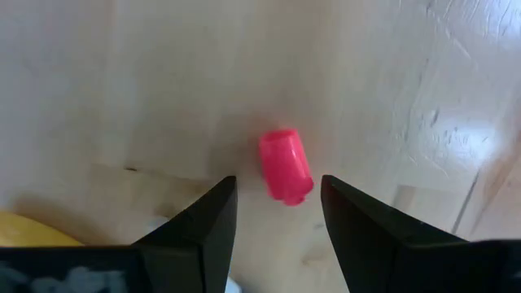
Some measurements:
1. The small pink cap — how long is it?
Approximately 3.2cm
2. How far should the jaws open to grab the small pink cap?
Approximately 1.9cm
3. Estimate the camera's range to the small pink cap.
Approximately 10.2cm
